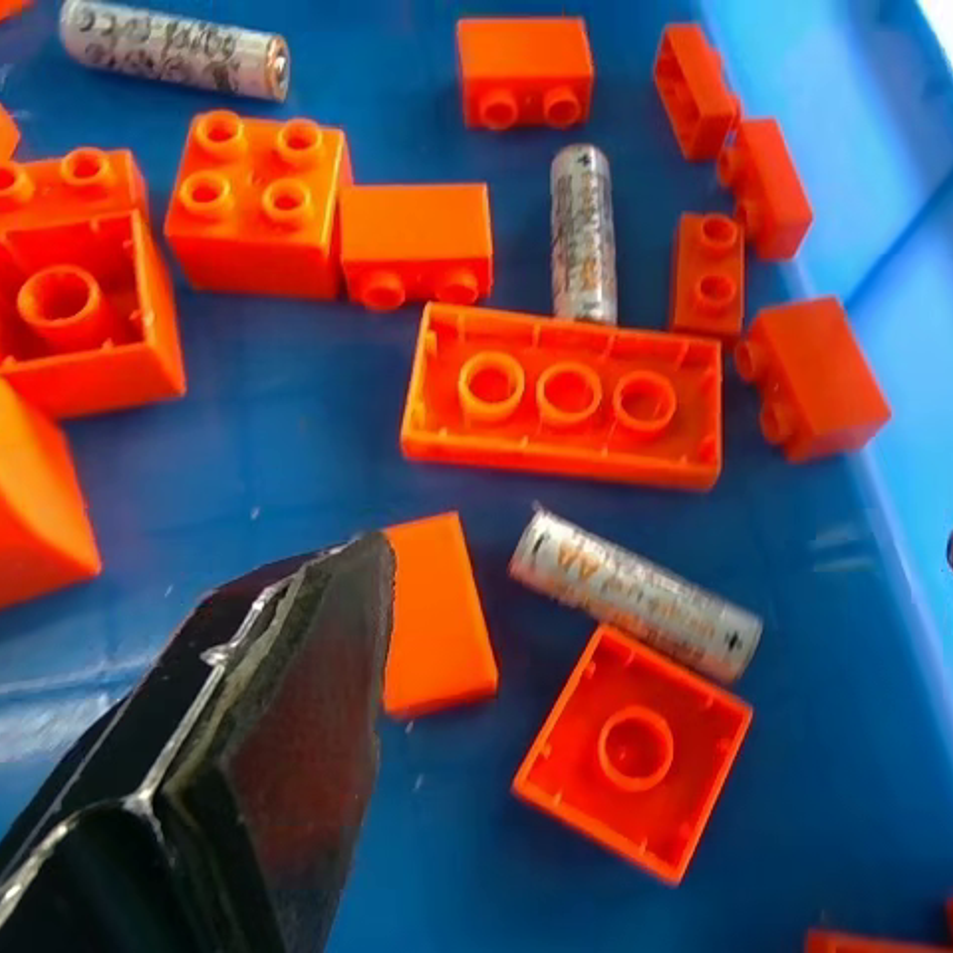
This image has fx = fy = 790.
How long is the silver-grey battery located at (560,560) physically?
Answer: 1.8 inches
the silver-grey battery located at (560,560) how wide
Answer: 0.5 inches
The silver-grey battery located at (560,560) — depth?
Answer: 5.5 inches
